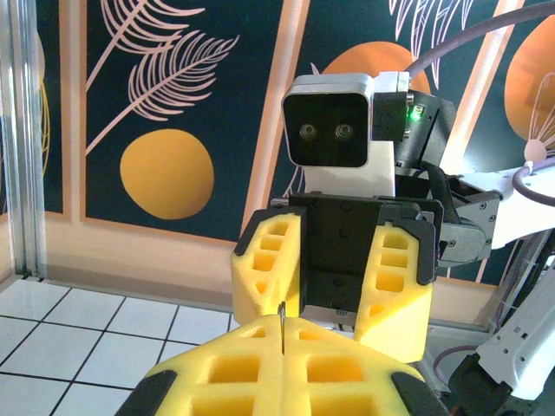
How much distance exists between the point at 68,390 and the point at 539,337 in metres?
0.589

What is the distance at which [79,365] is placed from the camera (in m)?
0.489

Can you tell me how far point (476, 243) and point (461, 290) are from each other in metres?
0.587

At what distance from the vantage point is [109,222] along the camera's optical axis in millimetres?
682

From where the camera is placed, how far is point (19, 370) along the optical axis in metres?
0.463

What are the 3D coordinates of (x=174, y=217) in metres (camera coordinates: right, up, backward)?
(-0.202, -0.016, -0.685)

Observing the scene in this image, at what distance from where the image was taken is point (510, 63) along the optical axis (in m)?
0.602

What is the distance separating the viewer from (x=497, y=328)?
768mm

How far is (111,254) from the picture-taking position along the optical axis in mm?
705

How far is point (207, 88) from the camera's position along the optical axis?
60.0 cm

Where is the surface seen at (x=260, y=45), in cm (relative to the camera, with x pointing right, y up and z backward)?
(-2.6, 27.8, -57.7)

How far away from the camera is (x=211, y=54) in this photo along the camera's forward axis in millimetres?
579

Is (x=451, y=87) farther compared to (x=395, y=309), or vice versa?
(x=451, y=87)

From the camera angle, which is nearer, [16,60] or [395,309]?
[395,309]

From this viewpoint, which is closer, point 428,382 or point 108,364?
point 108,364

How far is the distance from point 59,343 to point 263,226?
20.11 inches

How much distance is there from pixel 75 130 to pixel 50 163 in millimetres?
84

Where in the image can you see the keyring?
[283,325]
